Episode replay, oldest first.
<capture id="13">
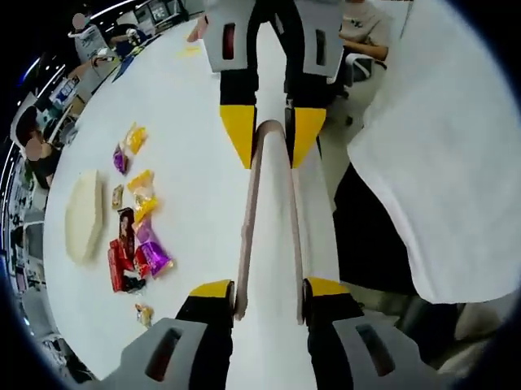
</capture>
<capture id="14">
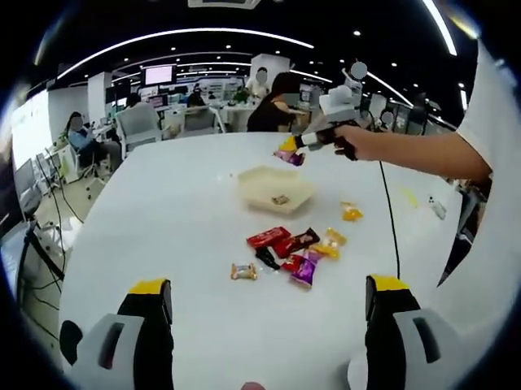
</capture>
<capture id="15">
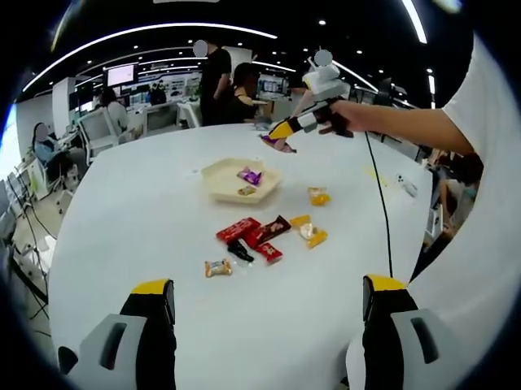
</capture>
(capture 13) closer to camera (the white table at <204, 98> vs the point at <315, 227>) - the point at <315, 227>
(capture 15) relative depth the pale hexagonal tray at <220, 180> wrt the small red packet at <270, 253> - 18.1 cm
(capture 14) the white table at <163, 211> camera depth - 37.2 cm
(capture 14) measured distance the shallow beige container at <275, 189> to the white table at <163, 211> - 30.6 cm
